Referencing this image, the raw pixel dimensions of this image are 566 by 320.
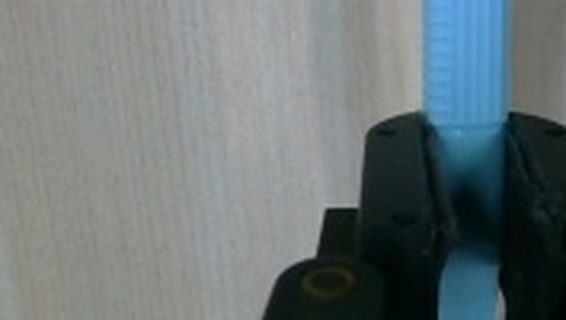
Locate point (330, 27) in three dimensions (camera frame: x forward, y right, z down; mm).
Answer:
(148, 11, -28)

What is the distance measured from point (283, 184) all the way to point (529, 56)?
0.061 metres

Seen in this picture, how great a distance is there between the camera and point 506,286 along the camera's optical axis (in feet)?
0.297

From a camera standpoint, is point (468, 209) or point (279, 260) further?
point (279, 260)

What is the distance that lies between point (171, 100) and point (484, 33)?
9.0 cm

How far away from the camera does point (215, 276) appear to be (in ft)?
0.549

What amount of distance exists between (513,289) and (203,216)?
91 millimetres

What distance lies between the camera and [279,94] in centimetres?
15.4

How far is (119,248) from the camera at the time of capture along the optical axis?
17.1 centimetres

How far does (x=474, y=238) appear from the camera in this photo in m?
0.092

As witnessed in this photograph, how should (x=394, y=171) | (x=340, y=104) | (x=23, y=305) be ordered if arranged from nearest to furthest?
(x=394, y=171), (x=340, y=104), (x=23, y=305)

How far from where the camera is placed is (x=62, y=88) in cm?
16.5

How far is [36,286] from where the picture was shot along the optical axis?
0.583ft

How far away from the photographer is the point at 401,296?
7.2 cm

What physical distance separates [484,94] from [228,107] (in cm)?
8.0

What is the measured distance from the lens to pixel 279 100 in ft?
0.507

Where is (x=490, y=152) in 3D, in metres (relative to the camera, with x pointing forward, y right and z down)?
(0.088, 0.027, -0.001)

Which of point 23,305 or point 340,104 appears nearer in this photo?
point 340,104

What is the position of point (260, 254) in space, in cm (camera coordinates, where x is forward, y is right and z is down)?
(16.4, -0.4, 2.1)

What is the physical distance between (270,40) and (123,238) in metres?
0.058

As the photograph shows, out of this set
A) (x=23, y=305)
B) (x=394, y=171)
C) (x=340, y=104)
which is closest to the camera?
(x=394, y=171)

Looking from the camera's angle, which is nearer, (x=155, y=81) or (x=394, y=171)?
(x=394, y=171)

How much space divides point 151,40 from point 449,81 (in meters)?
0.088
